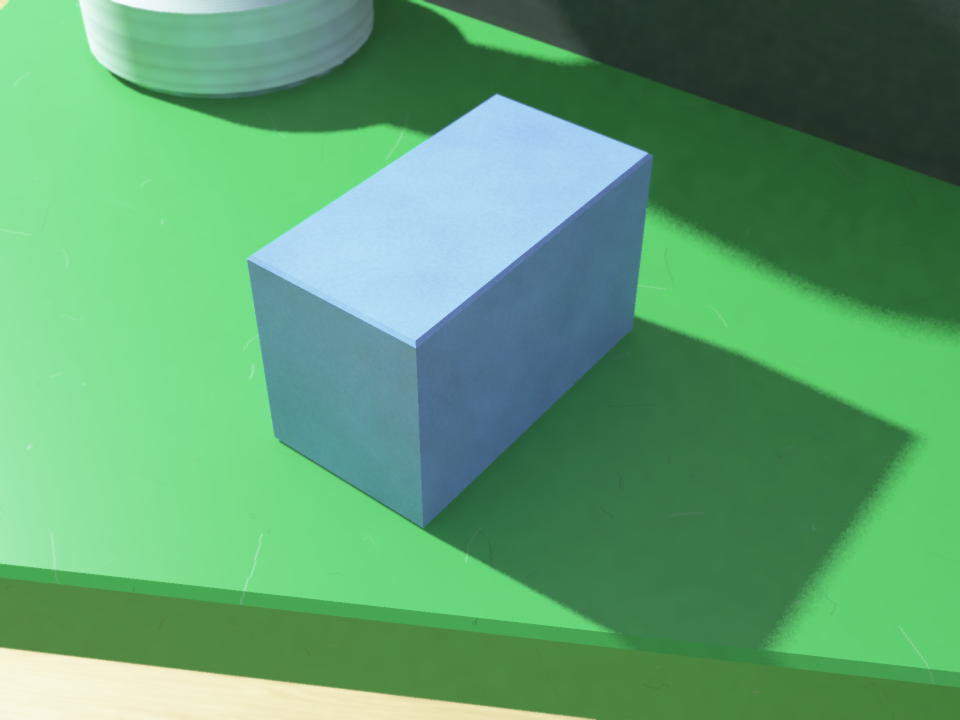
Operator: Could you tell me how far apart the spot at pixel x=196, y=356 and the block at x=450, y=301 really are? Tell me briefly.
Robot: Just about 9.2 centimetres.
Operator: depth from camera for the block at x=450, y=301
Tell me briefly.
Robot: It's roughly 22.7 centimetres from the lens.
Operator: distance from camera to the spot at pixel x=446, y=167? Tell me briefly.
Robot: 26.2 centimetres or so.
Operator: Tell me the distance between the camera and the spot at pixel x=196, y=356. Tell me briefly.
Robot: Maybe 29.3 centimetres.
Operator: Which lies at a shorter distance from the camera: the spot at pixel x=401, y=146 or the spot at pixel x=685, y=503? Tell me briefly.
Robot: The spot at pixel x=685, y=503.
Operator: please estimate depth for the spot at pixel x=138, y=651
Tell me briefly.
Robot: The camera is 25.7 centimetres from the spot at pixel x=138, y=651.
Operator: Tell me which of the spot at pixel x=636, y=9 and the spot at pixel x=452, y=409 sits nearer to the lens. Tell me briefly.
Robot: The spot at pixel x=452, y=409 is closer.
